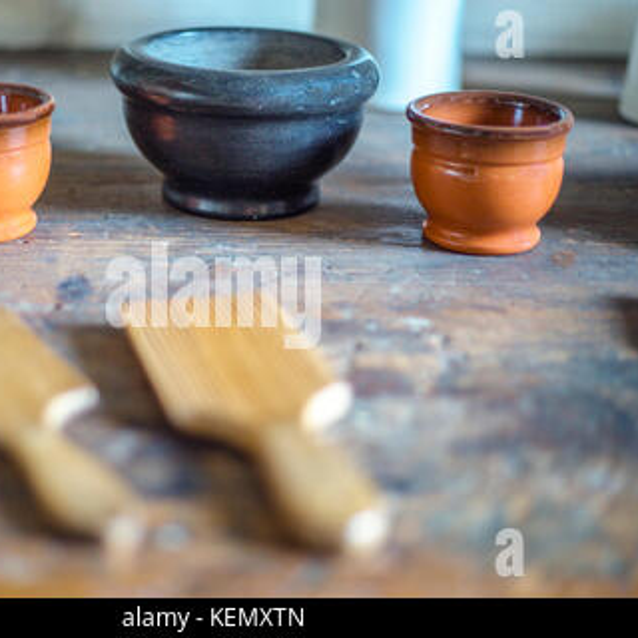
Tell me if the bowl rim at pixel (246, 82) is beyond 60 inches from the camera. Answer yes or no.
No
Tell me if the paddle handle at pixel (74, 485) is beyond 10 inches from the camera. Answer yes or no.
Yes
Tell me if the ridged wooden paddle at pixel (6, 409) is beyond 60 inches from the camera. Answer yes or no.
No
Tell me if the orange clay pot at pixel (487, 168) is beyond 10 inches from the camera. Answer yes or no.
Yes
Tell me if the black ceramic mortar is beyond 50 inches from the camera. Answer yes or no.
No
Tell me if the bowl foot base at pixel (240, 202) is beyond 20 inches from the camera. Answer yes or no.
Yes
